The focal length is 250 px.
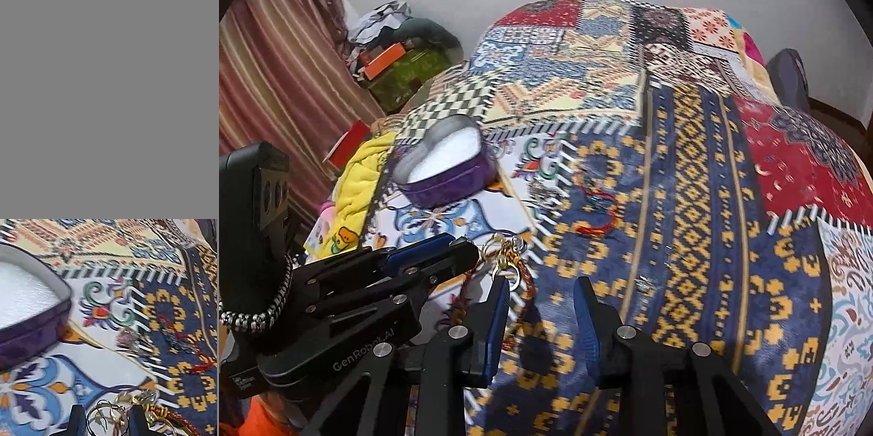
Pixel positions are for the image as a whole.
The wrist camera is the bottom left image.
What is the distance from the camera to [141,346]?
0.186m

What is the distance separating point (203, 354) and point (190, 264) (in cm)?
10.0

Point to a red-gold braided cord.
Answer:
(186,426)

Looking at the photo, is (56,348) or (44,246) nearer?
(56,348)

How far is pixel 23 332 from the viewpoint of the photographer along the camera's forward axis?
0.130 metres

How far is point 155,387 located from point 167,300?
0.087m

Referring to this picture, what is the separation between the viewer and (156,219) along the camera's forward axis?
58.1cm

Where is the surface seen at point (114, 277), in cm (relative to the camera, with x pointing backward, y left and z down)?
(-20.5, -0.5, -4.2)

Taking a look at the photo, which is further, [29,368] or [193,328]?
[193,328]

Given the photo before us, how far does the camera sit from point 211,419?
151 mm

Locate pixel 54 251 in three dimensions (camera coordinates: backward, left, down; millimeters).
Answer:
(-207, 48, -68)

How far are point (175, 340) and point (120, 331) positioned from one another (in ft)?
0.155

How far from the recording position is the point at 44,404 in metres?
0.127

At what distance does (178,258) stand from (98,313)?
106mm

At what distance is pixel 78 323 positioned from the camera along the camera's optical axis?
0.182 m

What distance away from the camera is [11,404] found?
0.120m

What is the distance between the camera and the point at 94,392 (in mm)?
143

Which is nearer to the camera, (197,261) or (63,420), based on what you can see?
(63,420)
